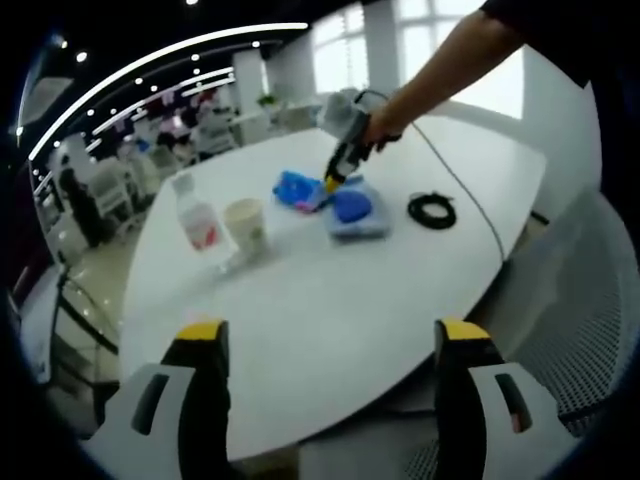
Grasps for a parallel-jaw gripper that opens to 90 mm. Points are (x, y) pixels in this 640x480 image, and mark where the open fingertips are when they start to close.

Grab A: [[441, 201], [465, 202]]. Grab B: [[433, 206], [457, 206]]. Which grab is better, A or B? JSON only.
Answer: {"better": "B", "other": "finger_hits_object"}

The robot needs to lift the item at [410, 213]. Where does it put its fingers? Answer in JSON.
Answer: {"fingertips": [[402, 209], [427, 210]]}

